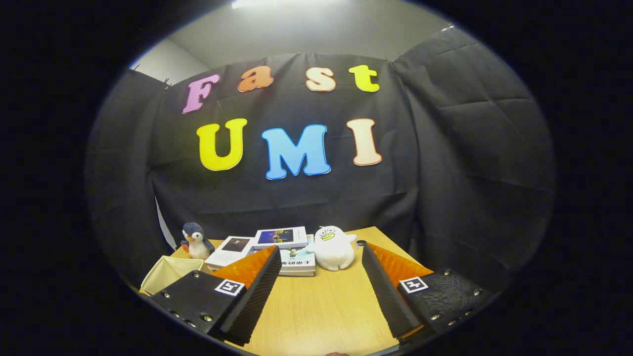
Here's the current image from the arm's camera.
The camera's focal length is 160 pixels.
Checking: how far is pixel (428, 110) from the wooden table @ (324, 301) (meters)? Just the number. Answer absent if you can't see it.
1.205
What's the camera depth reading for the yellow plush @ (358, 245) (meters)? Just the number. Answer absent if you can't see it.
absent
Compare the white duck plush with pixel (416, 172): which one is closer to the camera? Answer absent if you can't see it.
white duck plush
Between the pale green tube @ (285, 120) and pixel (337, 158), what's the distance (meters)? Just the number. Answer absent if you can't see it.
absent
